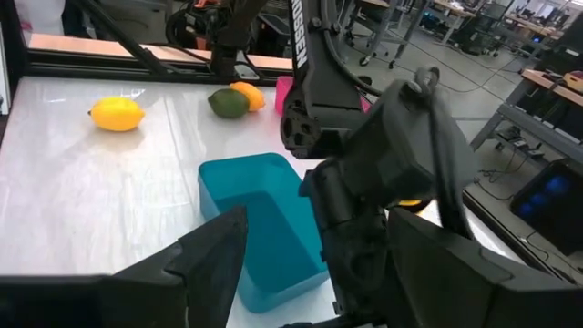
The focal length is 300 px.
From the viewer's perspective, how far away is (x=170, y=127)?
516 mm

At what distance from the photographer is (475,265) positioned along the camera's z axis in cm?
6.6

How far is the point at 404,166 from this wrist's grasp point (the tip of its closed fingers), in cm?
7.9

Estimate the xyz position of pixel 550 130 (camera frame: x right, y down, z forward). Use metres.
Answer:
(1.941, -0.265, 2.203)

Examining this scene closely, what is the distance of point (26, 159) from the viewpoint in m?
0.381

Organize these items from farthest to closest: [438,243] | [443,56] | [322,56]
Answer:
[443,56]
[322,56]
[438,243]

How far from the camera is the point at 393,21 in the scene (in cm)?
387.5

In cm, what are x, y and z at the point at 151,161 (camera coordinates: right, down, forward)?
(-21.2, -0.6, 44.0)

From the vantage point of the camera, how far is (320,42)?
0.269 meters

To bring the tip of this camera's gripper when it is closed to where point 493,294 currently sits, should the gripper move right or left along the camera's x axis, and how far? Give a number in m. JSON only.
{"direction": "right", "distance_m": 0.030}

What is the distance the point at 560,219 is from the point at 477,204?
6.693 ft

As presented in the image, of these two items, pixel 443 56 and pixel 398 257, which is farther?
pixel 443 56

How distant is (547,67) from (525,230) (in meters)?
1.304

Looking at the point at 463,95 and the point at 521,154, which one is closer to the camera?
the point at 521,154

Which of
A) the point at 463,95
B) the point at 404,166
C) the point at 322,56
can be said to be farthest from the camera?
the point at 463,95

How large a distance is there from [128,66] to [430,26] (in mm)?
6048

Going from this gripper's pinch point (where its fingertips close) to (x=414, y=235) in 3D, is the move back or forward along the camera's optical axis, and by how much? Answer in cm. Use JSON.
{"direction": "back", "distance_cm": 2.1}

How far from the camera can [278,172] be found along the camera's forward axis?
43.4 centimetres

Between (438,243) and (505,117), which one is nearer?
(438,243)

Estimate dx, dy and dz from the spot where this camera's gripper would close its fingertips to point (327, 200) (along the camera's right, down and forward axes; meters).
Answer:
(0.015, 0.007, 0.110)

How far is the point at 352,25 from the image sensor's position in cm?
412.8

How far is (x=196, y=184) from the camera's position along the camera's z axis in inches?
17.02

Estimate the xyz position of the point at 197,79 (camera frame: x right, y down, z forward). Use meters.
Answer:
(-0.213, -0.190, 0.650)

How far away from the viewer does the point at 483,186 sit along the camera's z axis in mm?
2359

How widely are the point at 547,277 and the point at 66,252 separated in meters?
0.389

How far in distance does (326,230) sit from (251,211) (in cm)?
22.0

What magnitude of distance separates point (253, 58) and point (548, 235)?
7.820ft
